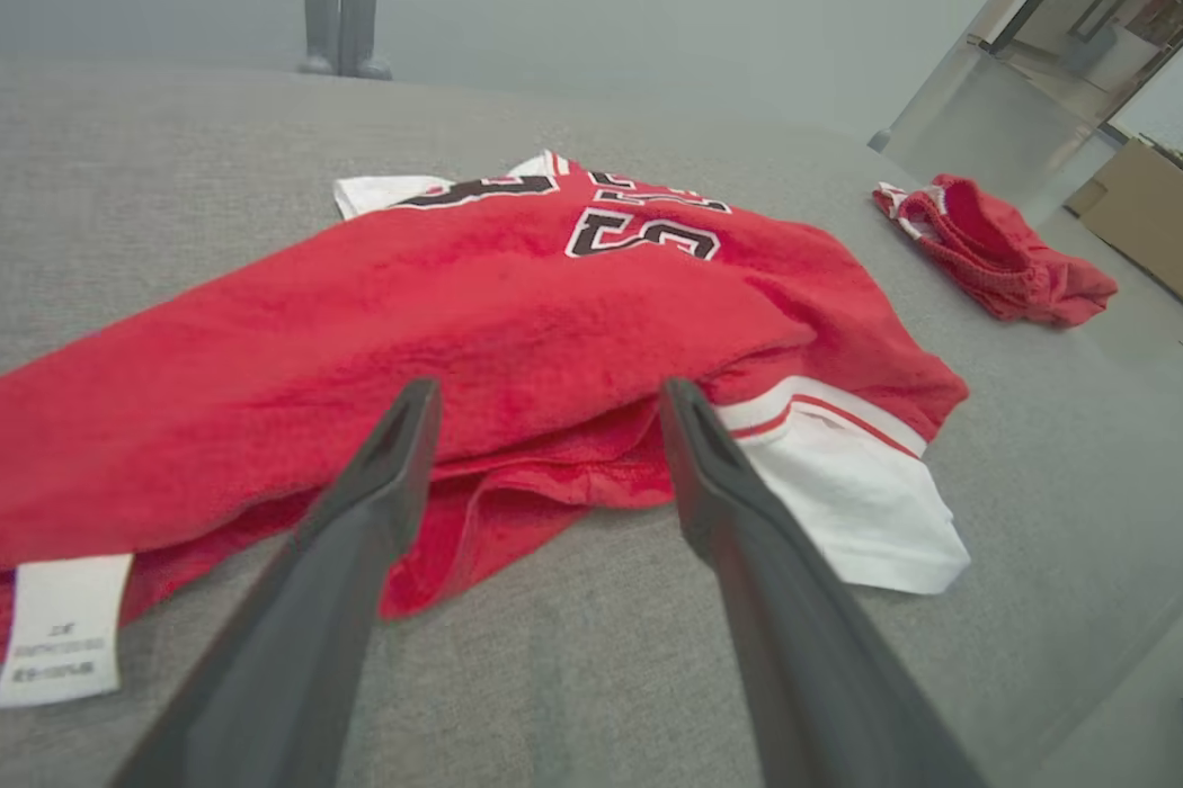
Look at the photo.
The span of the white care label at column 62, row 624 from edge to edge is 2.4 centimetres.
Looking through the camera, the wrists at column 990, row 248 is about 39.0 centimetres away.
The distance of the wrists at column 990, row 248 from the white care label at column 62, row 624 is about 53.6 centimetres.
